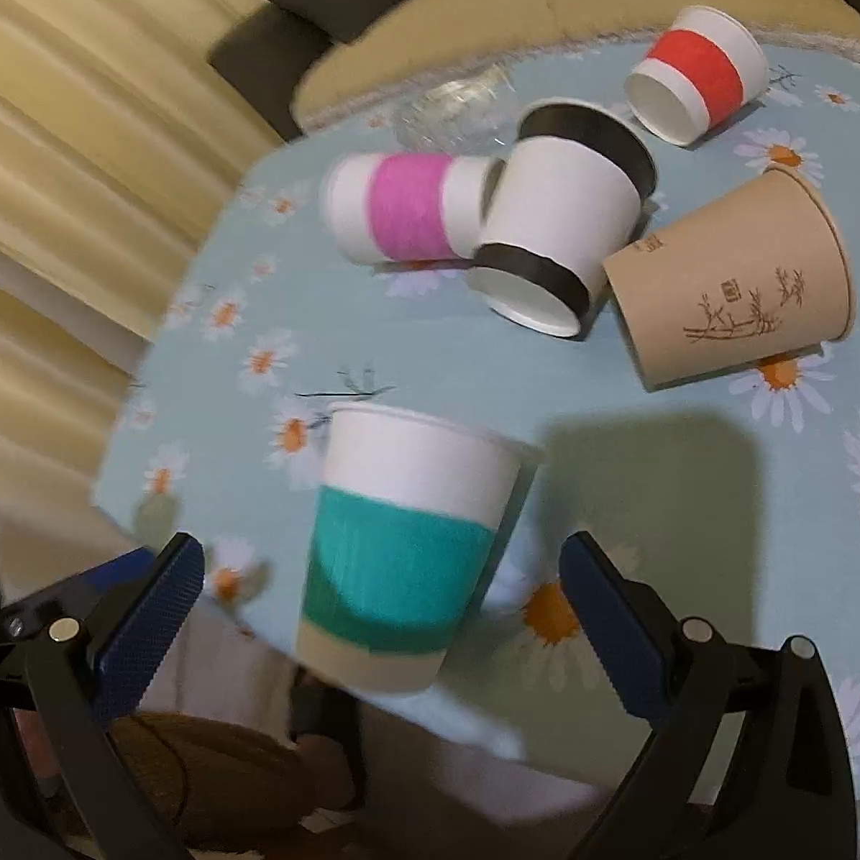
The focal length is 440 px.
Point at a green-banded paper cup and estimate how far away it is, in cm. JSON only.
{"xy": [417, 490], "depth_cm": 12.8}
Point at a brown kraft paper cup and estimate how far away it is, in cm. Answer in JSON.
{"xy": [705, 301], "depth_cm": 10.7}
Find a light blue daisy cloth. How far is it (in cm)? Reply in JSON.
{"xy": [752, 479], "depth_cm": 11.7}
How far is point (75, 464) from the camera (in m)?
0.745
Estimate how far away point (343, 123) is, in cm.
43.6
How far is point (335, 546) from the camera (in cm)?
13.8
